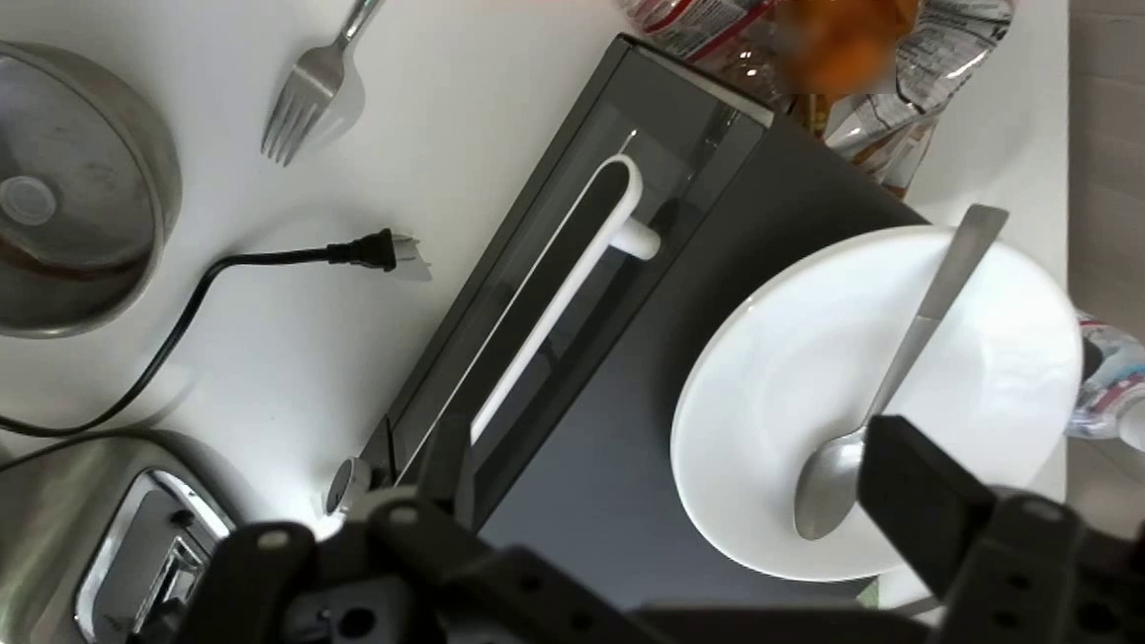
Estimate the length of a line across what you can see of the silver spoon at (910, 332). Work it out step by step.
Actual span ≈ 15.7 cm
Edges: (801, 535), (979, 205)
Apparent span = sqrt((979 - 801)^2 + (535 - 205)^2) = 375 px
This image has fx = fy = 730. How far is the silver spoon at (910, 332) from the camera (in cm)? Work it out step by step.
Distance = focal length * actual span / apparent span = 730 * 15.7 / 375 = 30.6 cm
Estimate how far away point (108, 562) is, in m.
0.433
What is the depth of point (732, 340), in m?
0.275
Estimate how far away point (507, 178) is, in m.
0.475
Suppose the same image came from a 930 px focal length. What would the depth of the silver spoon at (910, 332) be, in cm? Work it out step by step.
Distance = focal length * actual span / apparent span = 930 * 15.7 / 375 = 38.9 cm
